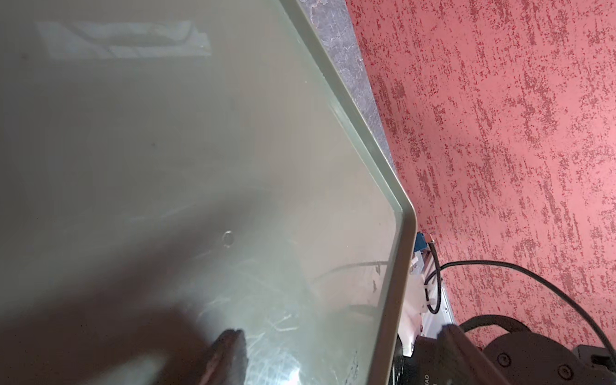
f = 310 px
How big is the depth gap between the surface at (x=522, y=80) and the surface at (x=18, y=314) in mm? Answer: 456 millimeters.
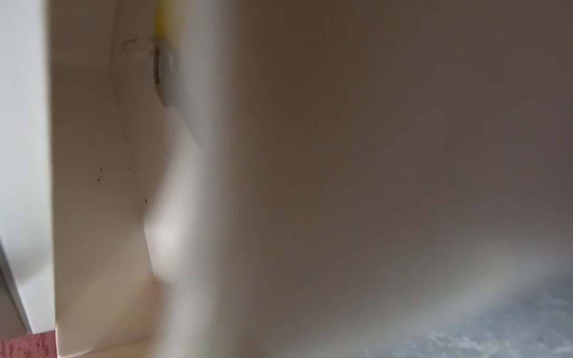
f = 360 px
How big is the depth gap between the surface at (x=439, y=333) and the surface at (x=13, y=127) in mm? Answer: 120 millimeters.
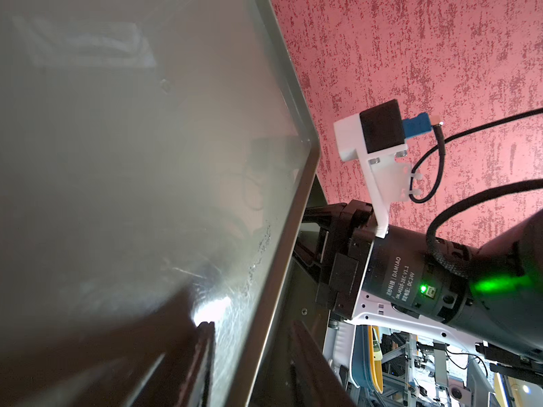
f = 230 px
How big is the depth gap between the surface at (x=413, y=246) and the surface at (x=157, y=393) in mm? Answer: 127 millimeters.
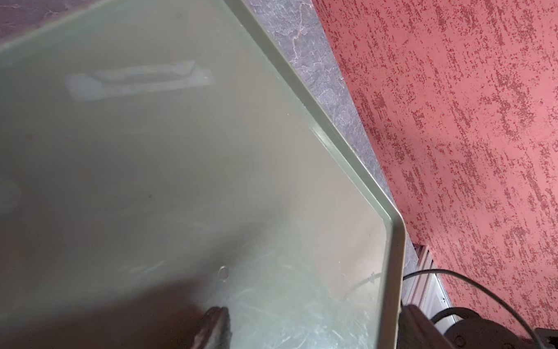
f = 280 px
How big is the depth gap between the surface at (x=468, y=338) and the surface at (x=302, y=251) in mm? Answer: 40 millimeters.
